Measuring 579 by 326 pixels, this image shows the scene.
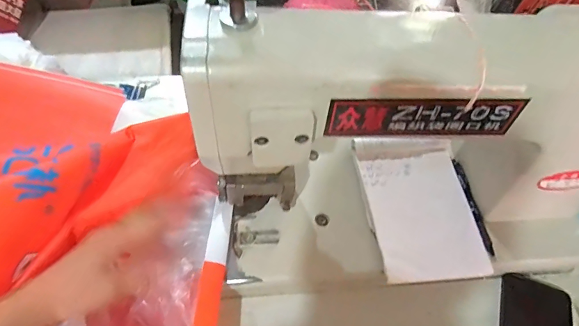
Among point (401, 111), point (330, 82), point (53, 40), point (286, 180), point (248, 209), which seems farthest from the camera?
point (53, 40)

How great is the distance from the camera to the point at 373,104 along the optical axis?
30.8cm

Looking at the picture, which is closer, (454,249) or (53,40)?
(454,249)

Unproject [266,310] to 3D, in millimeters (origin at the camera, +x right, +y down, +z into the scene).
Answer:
(-27, 176, 464)

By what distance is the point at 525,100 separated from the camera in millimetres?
317

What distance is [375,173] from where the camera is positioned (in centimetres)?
50.7

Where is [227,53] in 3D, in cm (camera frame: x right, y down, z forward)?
(-4.4, -7.9, 28.0)

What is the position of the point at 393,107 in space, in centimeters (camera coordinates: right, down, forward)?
(8.4, -4.5, 31.3)

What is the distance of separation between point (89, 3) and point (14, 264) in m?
1.888

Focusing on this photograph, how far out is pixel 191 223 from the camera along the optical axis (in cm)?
45.9

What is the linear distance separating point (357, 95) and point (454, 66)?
7.7 centimetres

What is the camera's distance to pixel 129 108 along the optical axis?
588 millimetres

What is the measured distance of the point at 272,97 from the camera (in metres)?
0.298

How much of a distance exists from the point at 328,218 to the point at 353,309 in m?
0.115

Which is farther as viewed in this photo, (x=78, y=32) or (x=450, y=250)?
(x=78, y=32)

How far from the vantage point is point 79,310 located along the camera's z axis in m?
0.337

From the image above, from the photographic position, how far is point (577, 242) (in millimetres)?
511

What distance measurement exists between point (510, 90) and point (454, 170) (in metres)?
0.223

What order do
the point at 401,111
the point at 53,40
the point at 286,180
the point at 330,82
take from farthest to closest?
the point at 53,40
the point at 286,180
the point at 401,111
the point at 330,82

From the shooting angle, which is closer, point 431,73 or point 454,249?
point 431,73

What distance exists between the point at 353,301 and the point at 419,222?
12.5cm

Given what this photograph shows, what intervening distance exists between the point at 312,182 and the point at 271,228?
0.274ft

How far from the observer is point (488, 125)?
339mm
